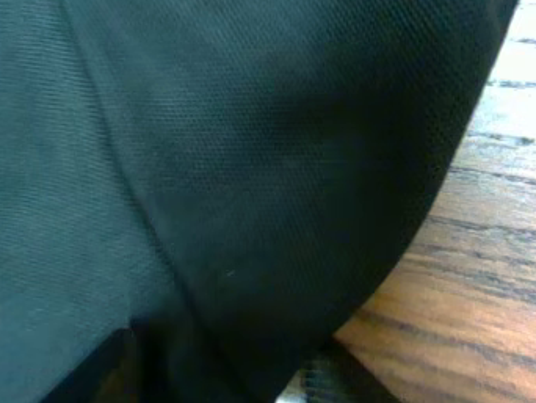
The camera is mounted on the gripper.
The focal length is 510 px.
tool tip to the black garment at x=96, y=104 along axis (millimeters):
31
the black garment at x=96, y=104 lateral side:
left
